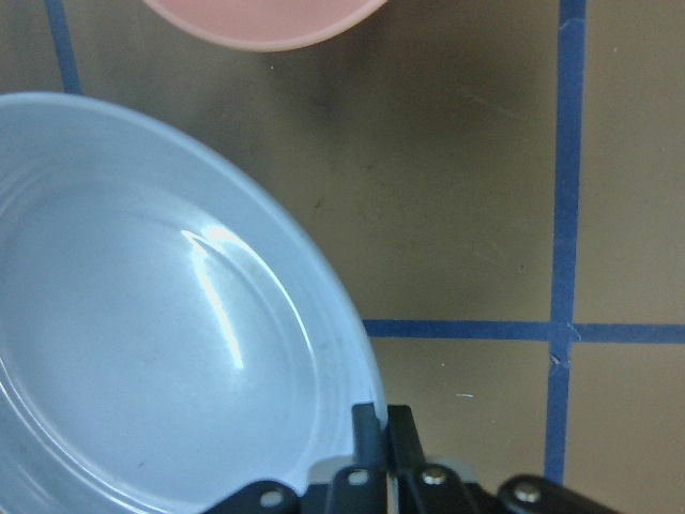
From the lens, pixel column 28, row 314 is about 21 centimetres away.
Of pixel column 237, row 195 and pixel column 596, row 283, the more remote from the camera is pixel column 596, row 283.
Along the camera's viewing axis, pixel column 592, row 130 is 21 centimetres out.
The image puts pixel column 34, row 42 at a depth of 25 centimetres.
